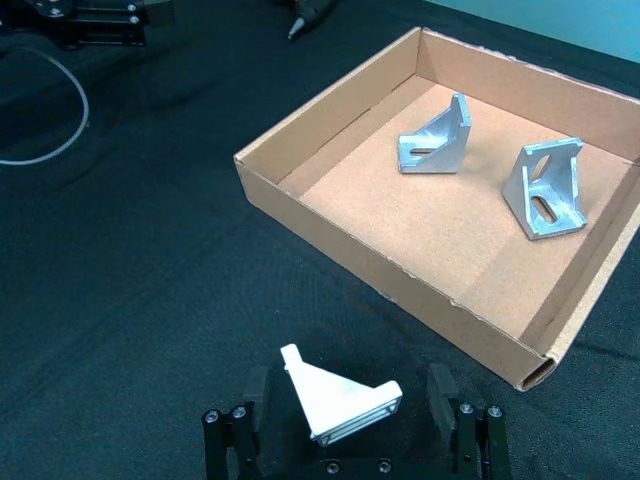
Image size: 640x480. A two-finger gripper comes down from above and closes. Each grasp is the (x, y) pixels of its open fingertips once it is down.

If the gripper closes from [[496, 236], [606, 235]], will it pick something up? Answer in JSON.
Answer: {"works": false, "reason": "slips"}

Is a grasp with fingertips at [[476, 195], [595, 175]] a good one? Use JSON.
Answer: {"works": true}

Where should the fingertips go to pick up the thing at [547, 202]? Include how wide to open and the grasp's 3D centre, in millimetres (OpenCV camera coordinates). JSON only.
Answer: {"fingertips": [[487, 198], [589, 178]], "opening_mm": 68, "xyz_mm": [137, -33, 244]}

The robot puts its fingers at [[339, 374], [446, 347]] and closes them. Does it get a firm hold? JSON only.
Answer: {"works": false, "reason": "finger_hits_object"}

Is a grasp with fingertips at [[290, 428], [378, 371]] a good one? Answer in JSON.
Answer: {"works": true}

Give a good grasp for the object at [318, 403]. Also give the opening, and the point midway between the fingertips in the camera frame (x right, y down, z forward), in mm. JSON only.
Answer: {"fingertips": [[266, 392], [414, 386]], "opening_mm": 71, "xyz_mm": [10, 70, 186]}

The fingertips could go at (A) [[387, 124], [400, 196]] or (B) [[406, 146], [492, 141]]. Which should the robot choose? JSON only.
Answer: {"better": "B", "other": "slips"}

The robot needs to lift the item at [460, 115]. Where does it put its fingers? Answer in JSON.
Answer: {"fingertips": [[434, 112], [449, 183]]}

